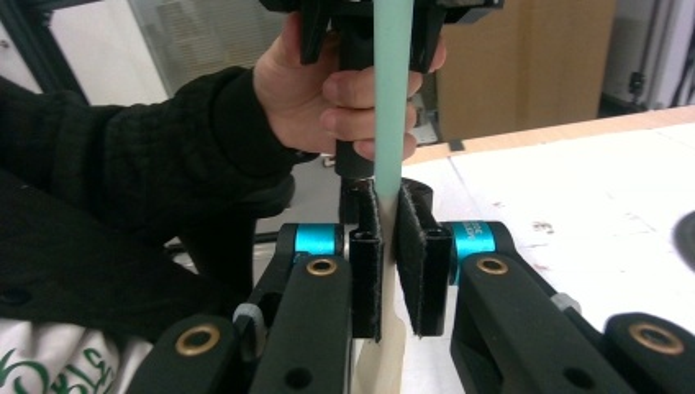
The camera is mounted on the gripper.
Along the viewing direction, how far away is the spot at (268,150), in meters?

~0.281 meters

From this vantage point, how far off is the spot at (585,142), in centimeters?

~44.6 centimeters

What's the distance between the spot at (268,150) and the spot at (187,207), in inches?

~4.4 inches

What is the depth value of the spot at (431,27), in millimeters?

~153 millimeters

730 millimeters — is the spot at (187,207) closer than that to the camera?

yes

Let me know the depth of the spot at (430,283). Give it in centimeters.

~8.0 centimeters

